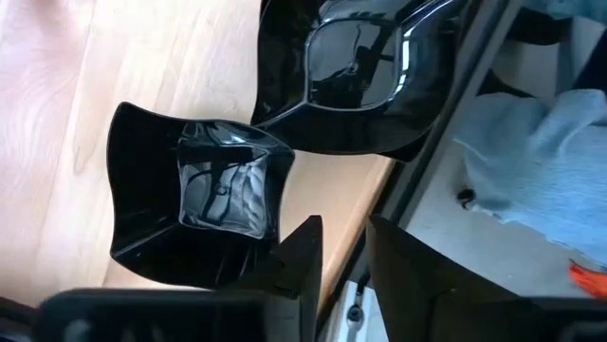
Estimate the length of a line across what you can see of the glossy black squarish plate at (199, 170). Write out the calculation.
True span ≈ 8.2 cm
Opposite edges: (111, 186), (278, 216)
Span in pixels = √((278 - 111)² + (216 - 186)²) = 170 px
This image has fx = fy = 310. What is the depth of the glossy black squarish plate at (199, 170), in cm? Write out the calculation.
Distance = focal length · true span / span in pixels = 310 · 8.2 / 170 = 15.0 cm
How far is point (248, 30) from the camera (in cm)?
17.4
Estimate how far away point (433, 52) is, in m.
0.143
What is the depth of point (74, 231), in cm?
19.9
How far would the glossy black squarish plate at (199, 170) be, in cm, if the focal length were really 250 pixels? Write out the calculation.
Distance = focal length · true span / span in pixels = 250 · 8.2 / 170 = 12.1 cm
